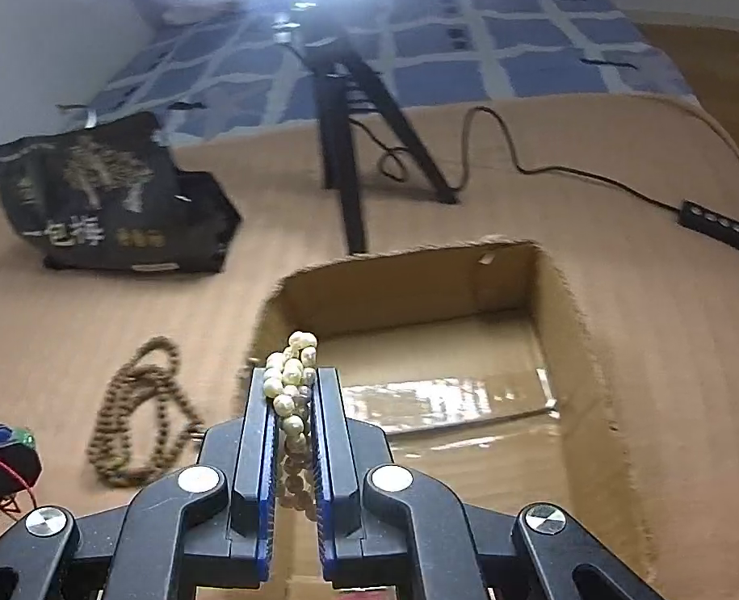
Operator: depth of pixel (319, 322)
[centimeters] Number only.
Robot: 31.6
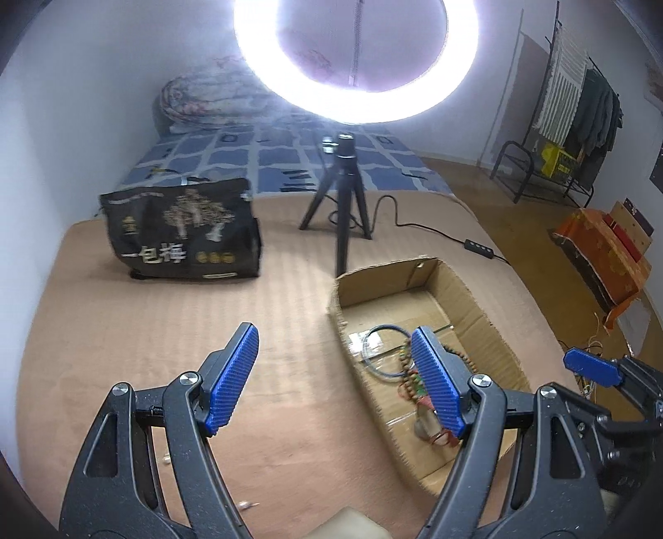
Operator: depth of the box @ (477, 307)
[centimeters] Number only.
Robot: 28.2
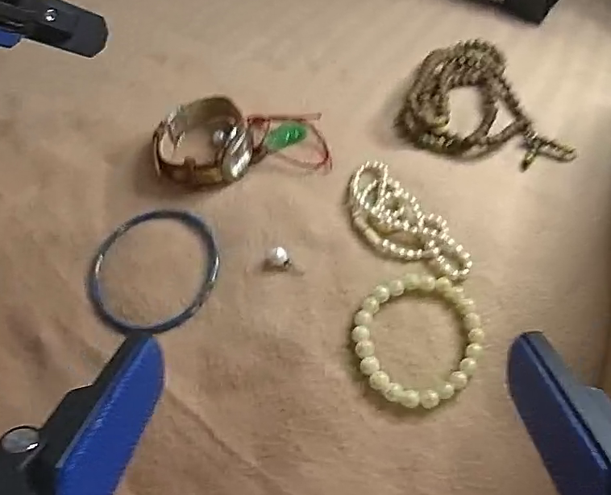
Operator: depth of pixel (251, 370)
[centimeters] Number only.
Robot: 20.8
